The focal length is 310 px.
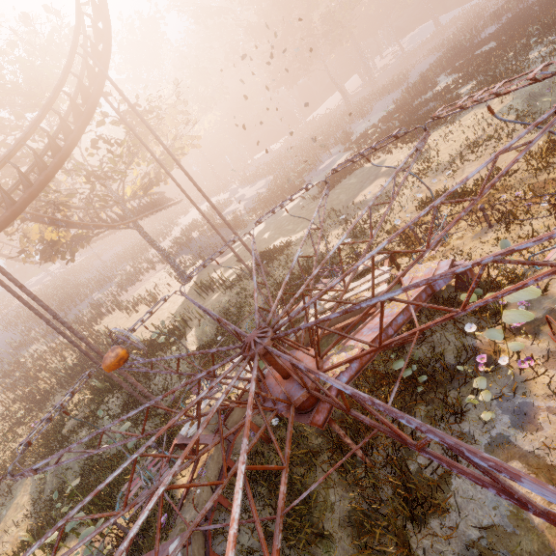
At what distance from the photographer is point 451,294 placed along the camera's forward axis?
25.1 ft

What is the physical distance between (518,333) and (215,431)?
28.0 ft

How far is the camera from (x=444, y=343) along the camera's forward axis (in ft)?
20.7

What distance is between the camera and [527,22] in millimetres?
21940

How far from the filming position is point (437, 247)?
701 centimetres

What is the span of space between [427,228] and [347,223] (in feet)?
16.2

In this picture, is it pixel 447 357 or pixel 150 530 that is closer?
pixel 447 357

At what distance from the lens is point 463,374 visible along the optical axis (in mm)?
5869

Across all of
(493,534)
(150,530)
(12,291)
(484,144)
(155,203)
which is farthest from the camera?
(155,203)

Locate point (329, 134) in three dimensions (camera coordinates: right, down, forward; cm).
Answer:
(733, -2042, 4410)

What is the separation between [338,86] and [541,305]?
2263 inches

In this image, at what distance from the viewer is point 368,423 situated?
278 cm

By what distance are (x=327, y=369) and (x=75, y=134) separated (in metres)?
13.6

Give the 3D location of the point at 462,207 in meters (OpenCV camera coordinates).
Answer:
(6.05, -2.33, 10.18)

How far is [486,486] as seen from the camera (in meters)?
1.67

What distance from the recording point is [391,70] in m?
67.2

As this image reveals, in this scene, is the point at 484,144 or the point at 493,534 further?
the point at 484,144

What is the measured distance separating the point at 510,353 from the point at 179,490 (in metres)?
9.17

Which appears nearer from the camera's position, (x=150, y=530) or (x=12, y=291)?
(x=150, y=530)

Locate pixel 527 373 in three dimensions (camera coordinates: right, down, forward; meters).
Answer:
(4.16, 1.58, 5.19)

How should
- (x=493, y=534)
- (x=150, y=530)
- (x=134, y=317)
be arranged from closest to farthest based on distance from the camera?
(x=493, y=534) < (x=150, y=530) < (x=134, y=317)

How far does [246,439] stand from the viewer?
9.18ft

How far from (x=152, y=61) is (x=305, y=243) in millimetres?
48611
